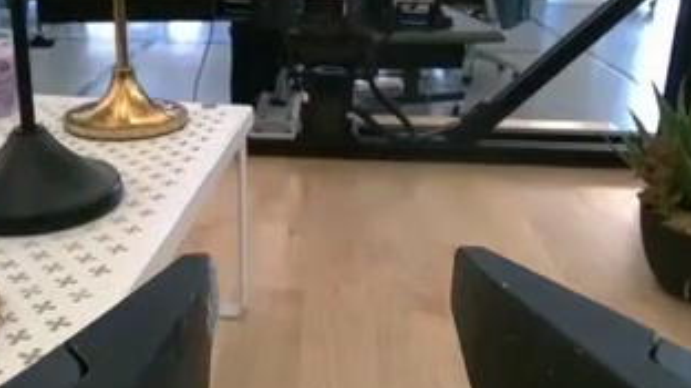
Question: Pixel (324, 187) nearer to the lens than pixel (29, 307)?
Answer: No.

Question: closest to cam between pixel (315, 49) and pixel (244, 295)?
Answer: pixel (244, 295)

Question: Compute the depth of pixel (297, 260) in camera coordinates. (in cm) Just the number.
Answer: 54.6

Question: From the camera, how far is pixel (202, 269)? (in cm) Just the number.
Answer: 9.7

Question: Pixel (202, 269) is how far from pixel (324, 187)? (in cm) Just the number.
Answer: 59.8

